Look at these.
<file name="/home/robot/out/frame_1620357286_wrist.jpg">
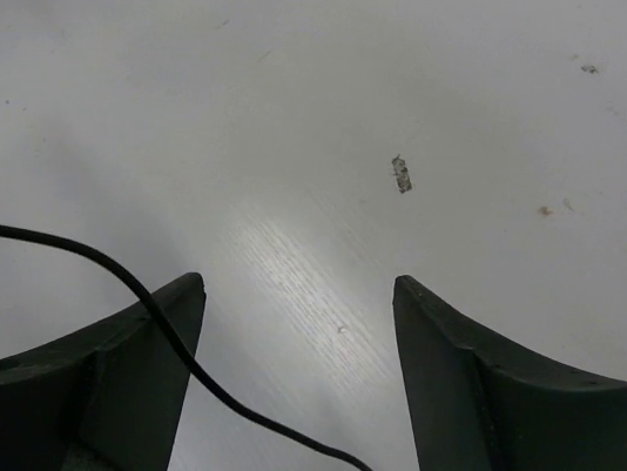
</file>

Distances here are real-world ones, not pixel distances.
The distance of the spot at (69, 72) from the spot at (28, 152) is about 9.3 cm.
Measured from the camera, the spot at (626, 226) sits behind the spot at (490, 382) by 22.9 cm.
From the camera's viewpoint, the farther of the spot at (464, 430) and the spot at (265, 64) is the spot at (265, 64).
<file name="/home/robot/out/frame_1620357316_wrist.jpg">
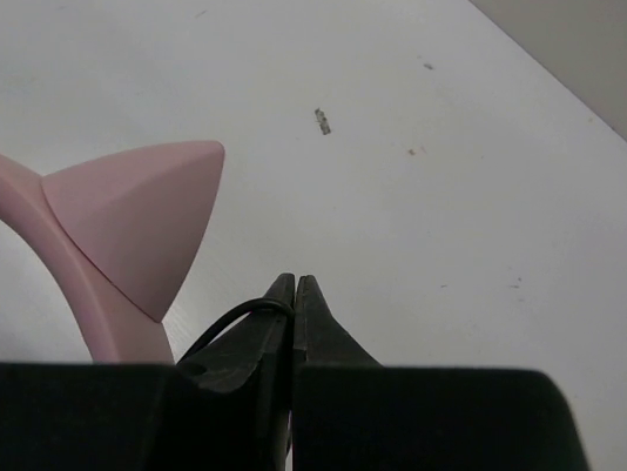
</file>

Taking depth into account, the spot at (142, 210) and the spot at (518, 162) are 50.4 cm apart.
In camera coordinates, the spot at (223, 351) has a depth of 8.4 cm.
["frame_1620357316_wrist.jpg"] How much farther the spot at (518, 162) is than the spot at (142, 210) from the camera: 41.1 cm.
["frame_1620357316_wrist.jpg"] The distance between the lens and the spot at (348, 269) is 42.6 cm.
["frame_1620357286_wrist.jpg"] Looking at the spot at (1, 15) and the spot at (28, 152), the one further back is the spot at (1, 15).
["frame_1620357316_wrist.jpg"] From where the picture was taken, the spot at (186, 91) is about 44.5 cm away.
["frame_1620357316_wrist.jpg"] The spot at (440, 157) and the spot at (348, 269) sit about 17.4 cm from each other.
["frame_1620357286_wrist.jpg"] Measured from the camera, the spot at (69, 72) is 45.3 cm away.
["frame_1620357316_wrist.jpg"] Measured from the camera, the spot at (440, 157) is 50.0 cm away.
